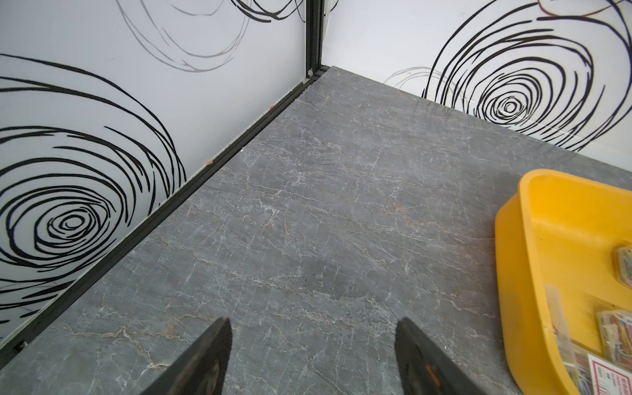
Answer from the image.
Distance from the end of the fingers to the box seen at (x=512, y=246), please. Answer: 0.253 m
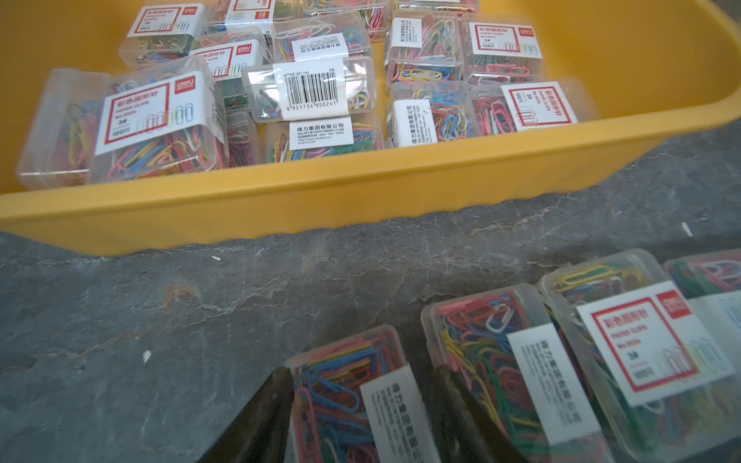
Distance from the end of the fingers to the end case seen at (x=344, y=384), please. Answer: 0.015 m
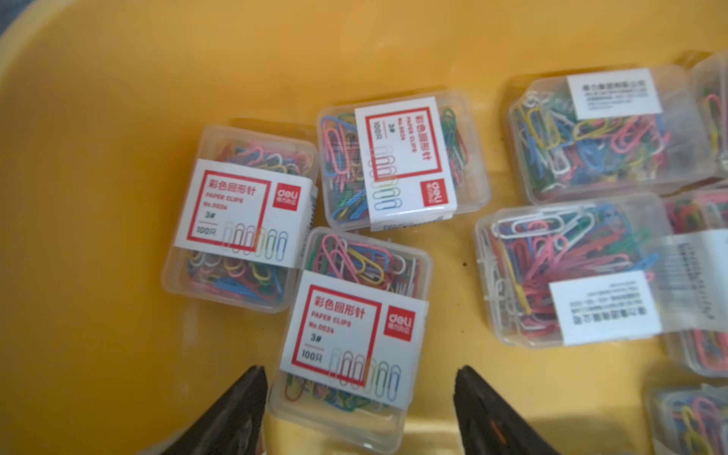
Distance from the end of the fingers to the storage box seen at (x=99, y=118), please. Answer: 0.123 m
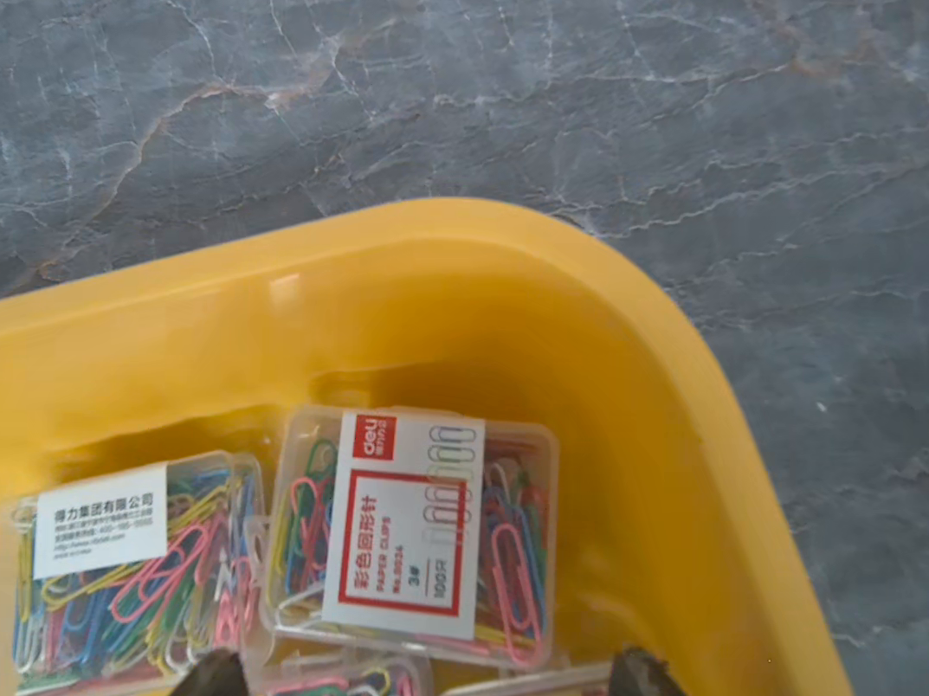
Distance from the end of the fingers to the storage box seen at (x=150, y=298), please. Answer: 0.081 m
